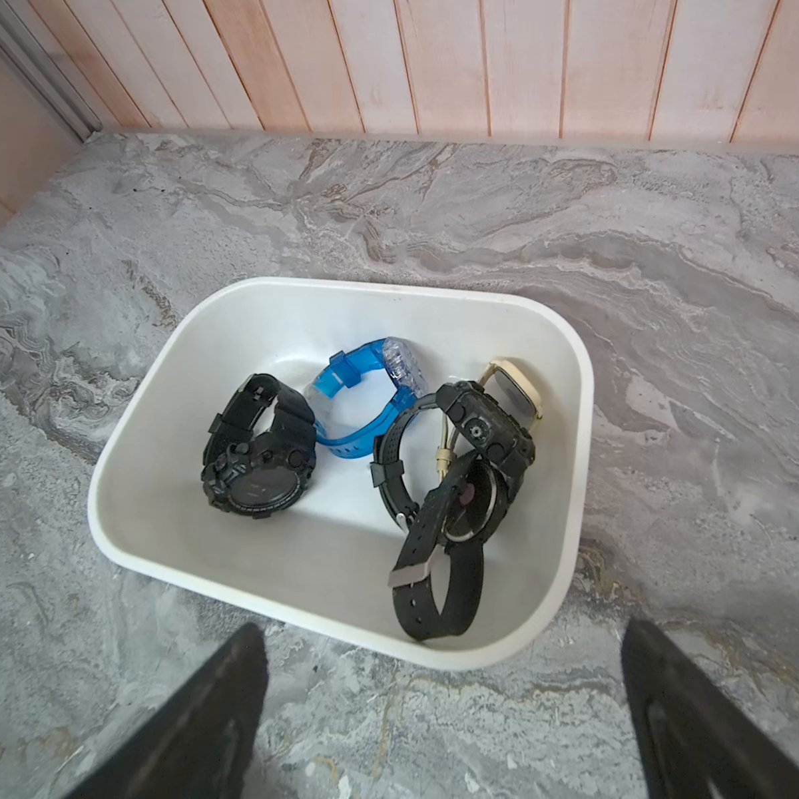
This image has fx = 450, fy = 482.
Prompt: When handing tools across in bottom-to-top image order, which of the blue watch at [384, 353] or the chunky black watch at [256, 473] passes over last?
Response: The blue watch.

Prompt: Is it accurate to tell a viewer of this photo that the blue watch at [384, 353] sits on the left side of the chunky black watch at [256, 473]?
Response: No.

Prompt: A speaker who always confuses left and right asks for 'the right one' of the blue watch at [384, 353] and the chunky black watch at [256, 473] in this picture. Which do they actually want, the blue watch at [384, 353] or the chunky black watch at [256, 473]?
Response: The chunky black watch.

